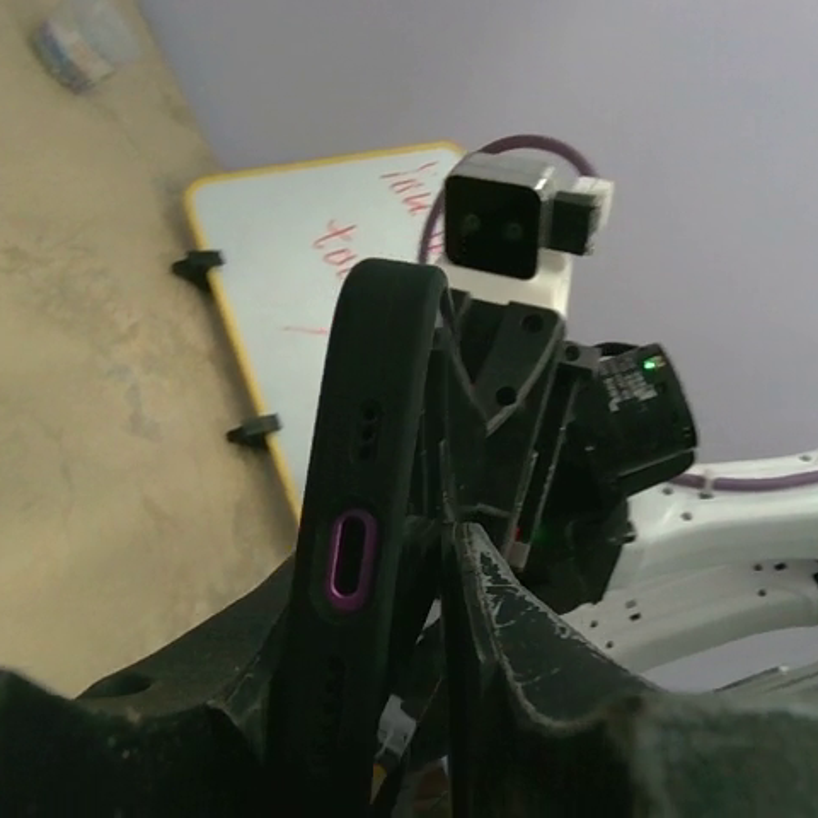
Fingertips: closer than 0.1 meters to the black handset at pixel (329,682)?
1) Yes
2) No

1)

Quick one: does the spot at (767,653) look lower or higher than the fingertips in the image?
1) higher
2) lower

2)

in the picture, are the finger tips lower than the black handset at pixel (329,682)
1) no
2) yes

1)

